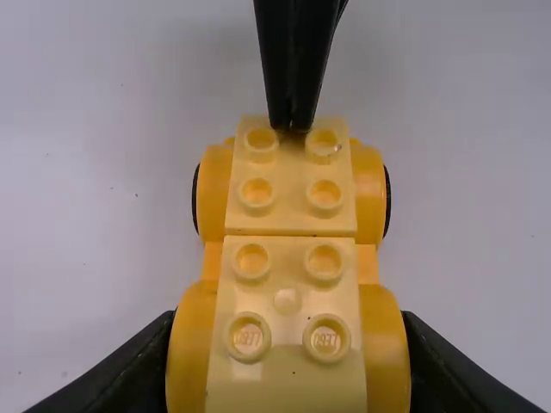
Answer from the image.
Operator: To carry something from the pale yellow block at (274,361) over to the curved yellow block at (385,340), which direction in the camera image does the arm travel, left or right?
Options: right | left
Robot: right
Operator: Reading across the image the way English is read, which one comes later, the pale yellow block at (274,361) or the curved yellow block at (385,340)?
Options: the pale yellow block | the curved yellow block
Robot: the curved yellow block
